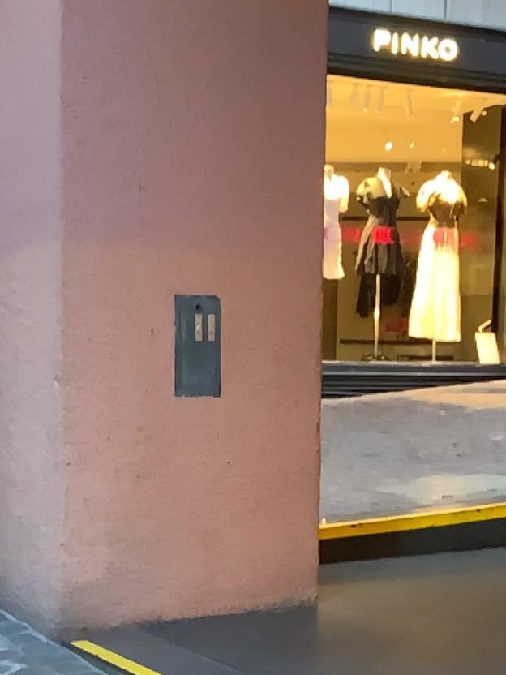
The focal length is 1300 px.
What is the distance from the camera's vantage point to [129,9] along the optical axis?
3.81 m

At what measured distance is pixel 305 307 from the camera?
4144 mm

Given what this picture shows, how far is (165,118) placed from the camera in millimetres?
3880

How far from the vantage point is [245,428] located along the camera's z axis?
404cm

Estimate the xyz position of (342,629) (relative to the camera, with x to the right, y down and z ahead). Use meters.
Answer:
(0.27, 0.87, 3.80)

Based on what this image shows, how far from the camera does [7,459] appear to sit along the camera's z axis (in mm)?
3920

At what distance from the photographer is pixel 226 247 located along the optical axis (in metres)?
4.00

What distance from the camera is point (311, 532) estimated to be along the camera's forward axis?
4.31 m

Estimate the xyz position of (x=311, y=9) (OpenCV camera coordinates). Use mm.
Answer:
(183, -1007, 4129)

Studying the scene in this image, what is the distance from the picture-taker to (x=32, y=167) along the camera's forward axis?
376cm

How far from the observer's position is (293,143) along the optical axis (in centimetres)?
413
